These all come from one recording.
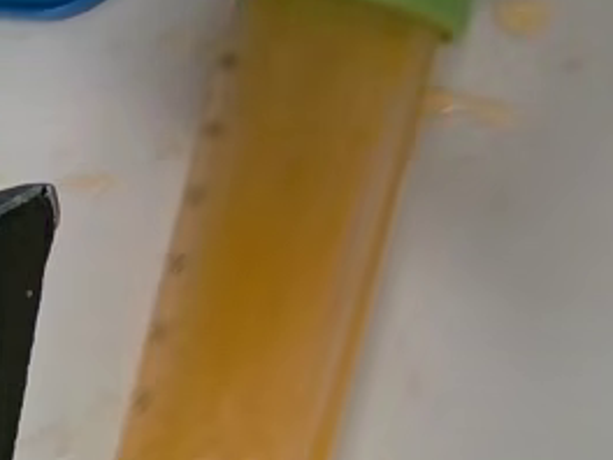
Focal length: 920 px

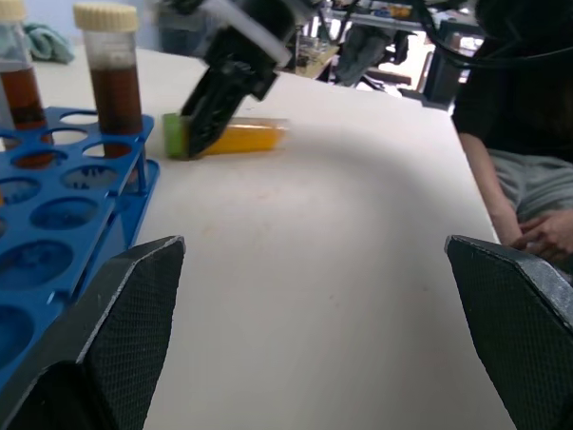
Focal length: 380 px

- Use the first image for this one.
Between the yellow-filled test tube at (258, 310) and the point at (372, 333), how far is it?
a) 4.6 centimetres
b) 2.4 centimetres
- b) 2.4 centimetres
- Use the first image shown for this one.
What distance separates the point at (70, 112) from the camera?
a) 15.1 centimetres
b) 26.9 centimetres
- a) 15.1 centimetres
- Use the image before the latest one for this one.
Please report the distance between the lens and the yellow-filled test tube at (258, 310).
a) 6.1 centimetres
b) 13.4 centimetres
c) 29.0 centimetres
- b) 13.4 centimetres
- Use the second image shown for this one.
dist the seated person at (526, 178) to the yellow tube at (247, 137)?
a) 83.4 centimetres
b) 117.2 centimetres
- a) 83.4 centimetres
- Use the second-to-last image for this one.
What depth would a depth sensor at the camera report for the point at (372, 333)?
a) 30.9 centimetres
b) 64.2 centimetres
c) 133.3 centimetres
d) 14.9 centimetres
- d) 14.9 centimetres
